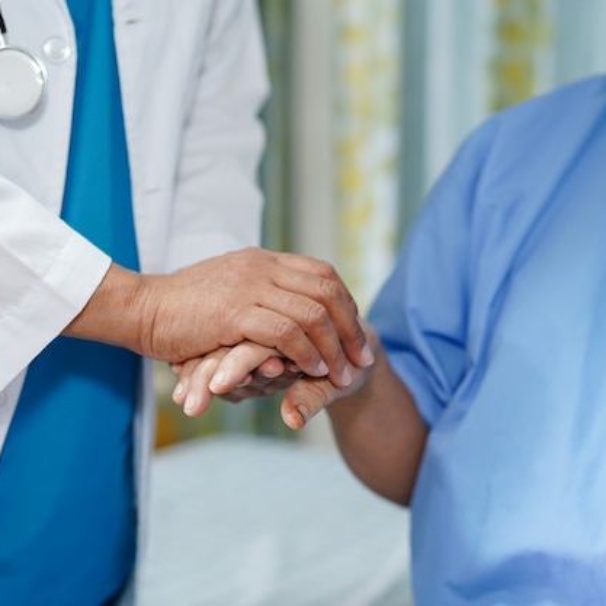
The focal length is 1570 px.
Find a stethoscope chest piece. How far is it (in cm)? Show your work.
Position in the image: (9, 83)
Opposite edges: (6, 119), (12, 47)
Size in the image = √((12 − 6)² + (119 − 47)²) = 72 px
Actual size ≈ 4.6 cm
Depth = focal length × actual size ÷ size in the image = 1570 × 4.6 ÷ 72 = 100.3 cm
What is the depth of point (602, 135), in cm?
110.5
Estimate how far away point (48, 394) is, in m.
1.035
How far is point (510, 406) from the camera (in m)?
1.043
